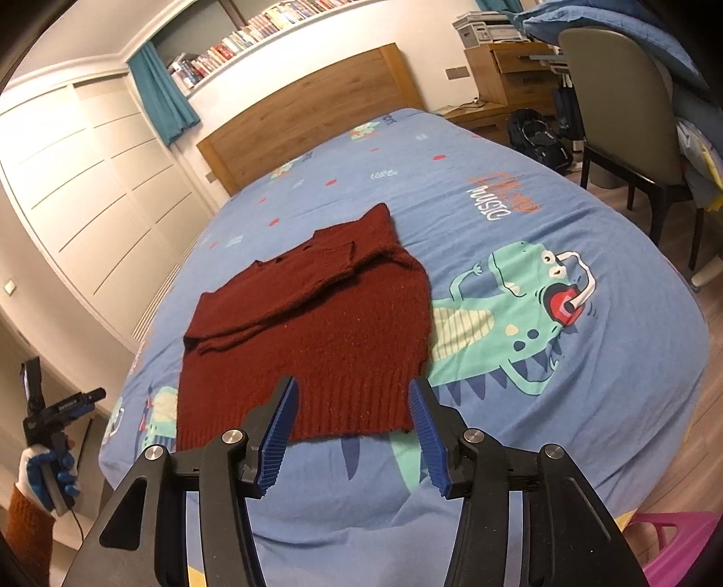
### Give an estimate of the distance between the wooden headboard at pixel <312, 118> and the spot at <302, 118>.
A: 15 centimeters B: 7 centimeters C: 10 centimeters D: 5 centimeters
B

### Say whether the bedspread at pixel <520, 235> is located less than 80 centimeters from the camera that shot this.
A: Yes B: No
A

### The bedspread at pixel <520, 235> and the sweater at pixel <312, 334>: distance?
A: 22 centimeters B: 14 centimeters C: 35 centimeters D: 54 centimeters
C

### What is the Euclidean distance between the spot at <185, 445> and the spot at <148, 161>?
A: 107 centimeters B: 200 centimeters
B

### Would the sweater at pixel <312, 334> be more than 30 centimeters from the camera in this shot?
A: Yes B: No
A

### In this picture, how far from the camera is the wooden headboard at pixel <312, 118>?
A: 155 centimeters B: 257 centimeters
A

